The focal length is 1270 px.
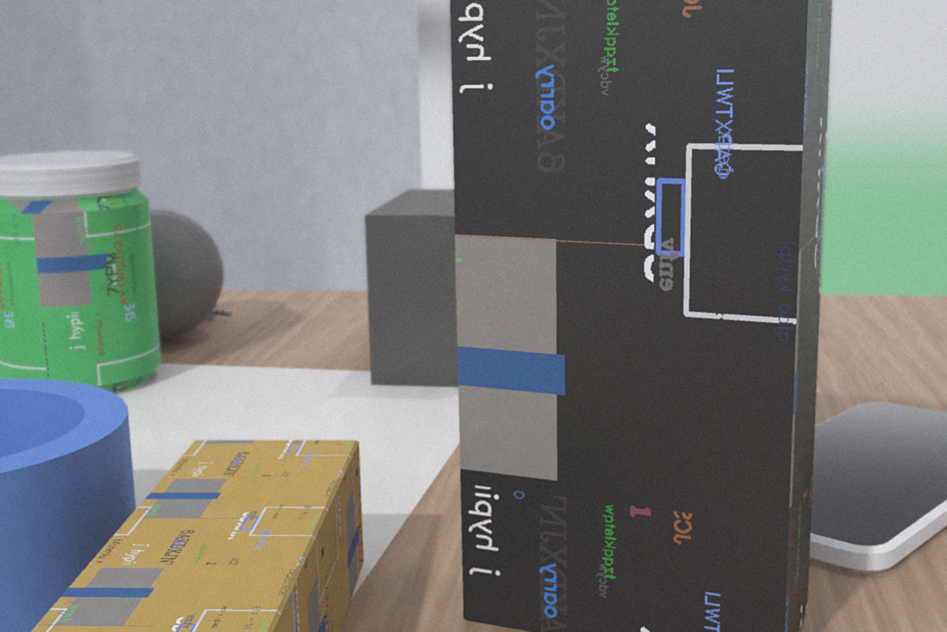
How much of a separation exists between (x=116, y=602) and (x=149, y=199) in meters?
4.216

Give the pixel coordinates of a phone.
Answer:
(877, 485)

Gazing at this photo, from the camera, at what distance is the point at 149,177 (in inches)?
169.84

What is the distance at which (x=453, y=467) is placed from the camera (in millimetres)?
453

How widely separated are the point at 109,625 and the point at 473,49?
0.497 feet

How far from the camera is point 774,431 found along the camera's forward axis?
0.953 feet

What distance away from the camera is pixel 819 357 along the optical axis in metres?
0.594

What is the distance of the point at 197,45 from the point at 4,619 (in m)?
4.348

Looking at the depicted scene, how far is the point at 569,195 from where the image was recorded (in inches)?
11.73

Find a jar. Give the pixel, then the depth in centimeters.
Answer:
(76, 270), 53.2 centimeters

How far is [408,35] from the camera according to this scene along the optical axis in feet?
18.361

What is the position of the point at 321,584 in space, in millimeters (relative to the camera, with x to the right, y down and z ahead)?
(-36, 64, 301)

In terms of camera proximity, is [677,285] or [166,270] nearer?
[677,285]

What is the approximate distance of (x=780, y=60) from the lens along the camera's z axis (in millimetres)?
273

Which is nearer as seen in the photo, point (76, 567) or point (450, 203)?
point (76, 567)

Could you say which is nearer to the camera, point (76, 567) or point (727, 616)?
point (727, 616)

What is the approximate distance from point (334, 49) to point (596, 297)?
499.4 cm

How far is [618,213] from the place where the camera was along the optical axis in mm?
294

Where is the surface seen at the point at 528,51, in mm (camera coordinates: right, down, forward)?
(13, -61, 295)
